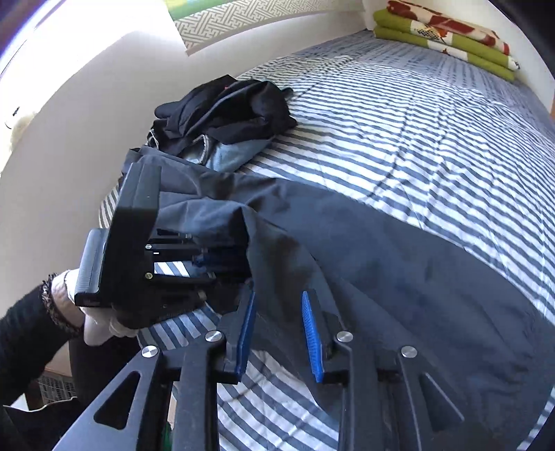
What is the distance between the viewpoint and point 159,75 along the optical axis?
0.457m

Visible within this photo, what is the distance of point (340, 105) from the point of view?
373 mm

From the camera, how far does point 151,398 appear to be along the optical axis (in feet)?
0.146

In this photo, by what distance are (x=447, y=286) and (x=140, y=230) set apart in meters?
0.252

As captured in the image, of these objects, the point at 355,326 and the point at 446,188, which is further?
the point at 446,188

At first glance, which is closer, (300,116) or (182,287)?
(182,287)

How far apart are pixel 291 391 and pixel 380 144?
35.2 centimetres

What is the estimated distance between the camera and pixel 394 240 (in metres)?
0.190

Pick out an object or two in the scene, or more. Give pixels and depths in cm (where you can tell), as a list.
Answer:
- white wall (86, 103)
- folded green patterned blanket (443, 31)
- striped bed cover (416, 121): 29.5 cm

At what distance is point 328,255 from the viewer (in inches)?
8.23

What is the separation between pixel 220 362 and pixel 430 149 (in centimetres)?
37.7

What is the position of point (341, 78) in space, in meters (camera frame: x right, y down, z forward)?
(0.176, -0.444, 0.450)

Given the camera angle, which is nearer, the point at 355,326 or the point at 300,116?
the point at 355,326

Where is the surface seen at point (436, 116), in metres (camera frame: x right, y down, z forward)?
(0.322, -0.248, 0.289)

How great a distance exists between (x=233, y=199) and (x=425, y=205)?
0.824 feet

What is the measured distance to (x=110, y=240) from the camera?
10.3 centimetres

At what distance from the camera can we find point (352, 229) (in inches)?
8.33

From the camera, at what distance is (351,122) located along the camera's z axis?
1.085ft
